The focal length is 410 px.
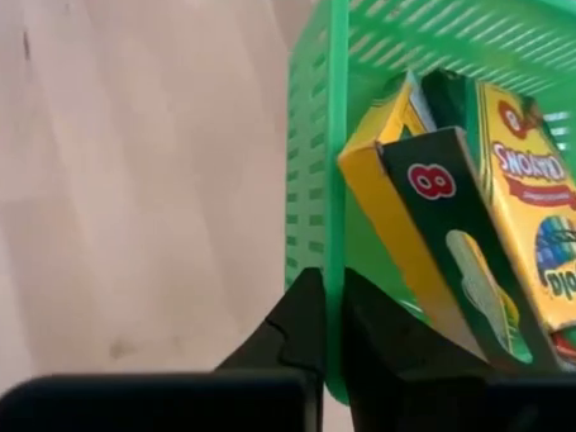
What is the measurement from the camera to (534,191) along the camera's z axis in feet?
0.49

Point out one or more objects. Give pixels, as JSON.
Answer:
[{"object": "yellow cardboard crayon box", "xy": [548, 207]}]

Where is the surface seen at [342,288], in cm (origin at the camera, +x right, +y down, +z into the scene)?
(1.2, 1.6, 9.3)

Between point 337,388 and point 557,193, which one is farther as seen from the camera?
point 557,193

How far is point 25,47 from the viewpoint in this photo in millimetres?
329

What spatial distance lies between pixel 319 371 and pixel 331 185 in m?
0.05

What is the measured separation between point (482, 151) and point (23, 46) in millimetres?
353

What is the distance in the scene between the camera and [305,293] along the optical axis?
0.286 feet

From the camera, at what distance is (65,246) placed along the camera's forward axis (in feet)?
1.00

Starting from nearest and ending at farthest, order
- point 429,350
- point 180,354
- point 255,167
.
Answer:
point 429,350, point 180,354, point 255,167

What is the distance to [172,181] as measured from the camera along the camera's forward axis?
34.9 cm

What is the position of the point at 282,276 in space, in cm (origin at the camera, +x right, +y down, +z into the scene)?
(-0.4, 5.4, 36.7)

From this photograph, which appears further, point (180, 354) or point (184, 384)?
point (180, 354)

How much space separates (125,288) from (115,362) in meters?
0.05

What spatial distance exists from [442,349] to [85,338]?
11.50 inches

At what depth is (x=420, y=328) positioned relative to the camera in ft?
0.23

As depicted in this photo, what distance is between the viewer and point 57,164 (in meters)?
0.32

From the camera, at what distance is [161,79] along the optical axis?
36.9 cm
